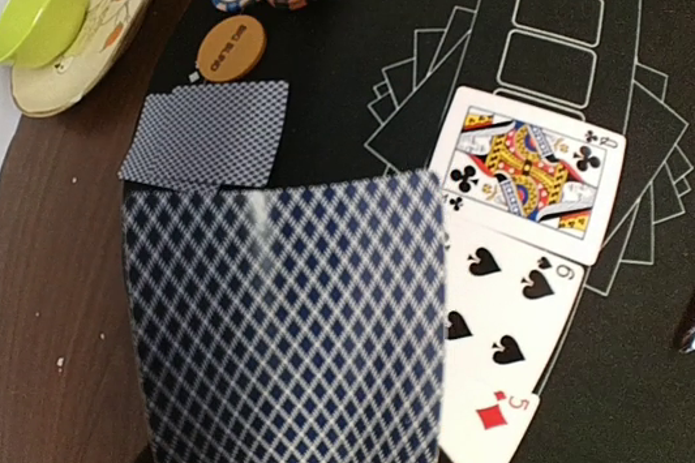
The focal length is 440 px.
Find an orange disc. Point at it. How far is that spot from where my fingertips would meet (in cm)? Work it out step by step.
Where the fingertips would meet: pixel (294, 441), depth ≈ 9.3 cm
Orange disc: pixel (230, 47), depth ≈ 25.8 cm
Forward = object depth - fingertip depth = 25.8 - 9.3 = 16.5 cm
Right of the fingertips ≈ -3.8 cm
Down from the fingertips ≈ -15.6 cm
Straight-line distance = sqrt(forward^2 + right^2 + down^2) = sqrt(16.5^2 + (-3.8)^2 + (-15.6)^2) = 23.0 cm
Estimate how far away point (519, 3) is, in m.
0.188
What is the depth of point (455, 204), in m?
0.186
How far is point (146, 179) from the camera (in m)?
0.263
